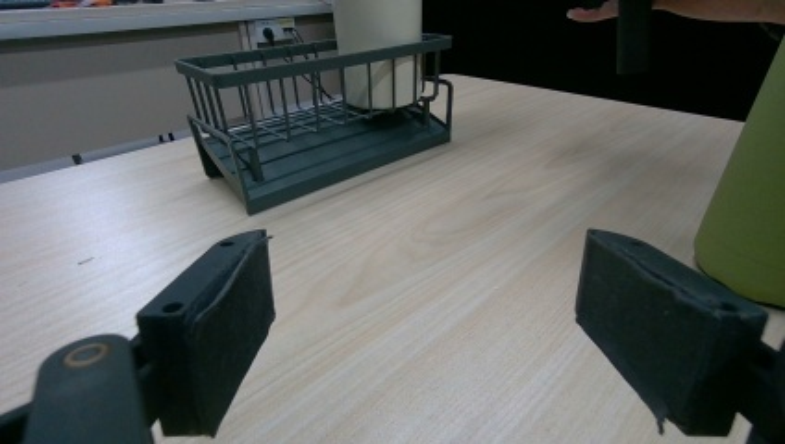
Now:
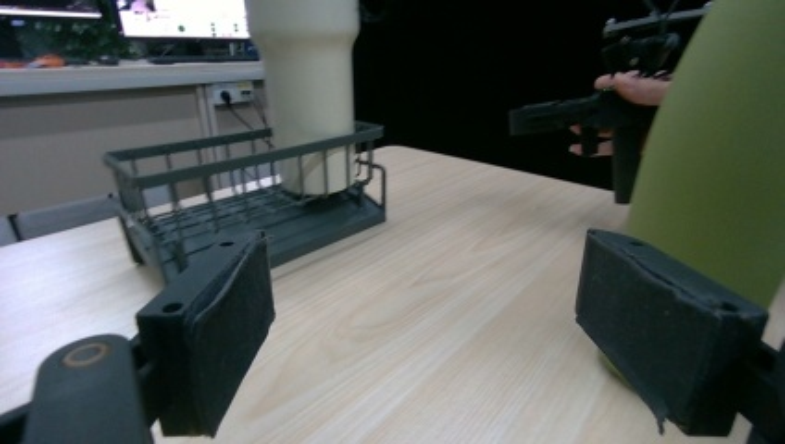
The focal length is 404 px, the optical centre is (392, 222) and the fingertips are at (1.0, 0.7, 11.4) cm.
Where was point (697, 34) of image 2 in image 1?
out of view
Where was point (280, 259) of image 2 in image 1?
[349, 172]
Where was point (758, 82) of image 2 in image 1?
out of view
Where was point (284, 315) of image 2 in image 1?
[358, 222]
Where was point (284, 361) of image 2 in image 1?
[364, 260]
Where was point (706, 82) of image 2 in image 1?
out of view
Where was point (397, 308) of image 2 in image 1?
[472, 216]
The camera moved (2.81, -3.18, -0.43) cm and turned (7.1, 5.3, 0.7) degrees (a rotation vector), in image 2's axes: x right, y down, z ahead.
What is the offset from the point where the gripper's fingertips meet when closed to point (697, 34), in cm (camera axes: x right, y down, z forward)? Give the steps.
Match in image 1: out of view, so can't triangulate
Estimated depth ~ 17.7 cm
Right of the camera ~ 13.5 cm
Down from the camera ~ -8.4 cm
Offset = (right, down, depth) - fingertips = (13.5, -8.4, 17.7) - (1.0, 0.7, 11.4) = (12.5, -9.1, 6.3) cm
Between the fingers? no
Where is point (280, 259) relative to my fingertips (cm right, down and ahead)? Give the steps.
Match in image 1: (349, 172)
Lens distortion: small
With the camera's turn undone = (349, 172) rotated by (-7.1, -5.3, -0.7) degrees = (311, 223)
Parallax in y = 223 - 259 = -36 px
Pixels from centre = 223 - 222 = 1 px
Depth = (focal length * move down - pixels from centre * move ahead) / parallax = (404 * (-3.18) - 1 * (-0.43)) / (-36) = (-1284.72 - (-0.43)) / (-36) = -1284.29 / (-36) = 35.7 cm
Right of the camera = (x - centre x) * depth / focal length = (280 - 392) * 35.7 / 404 = -9.9 cm
Down from the camera = (y - centre y) * depth / focal length = (259 - 222) * 35.7 / 404 = 3.3 cm
Offset = (right, down, depth) - fingertips = (-9.9, 3.3, 35.7) - (1.0, 0.7, 11.4) = (-10.9, 2.6, 24.3) cm
Between the fingers? no
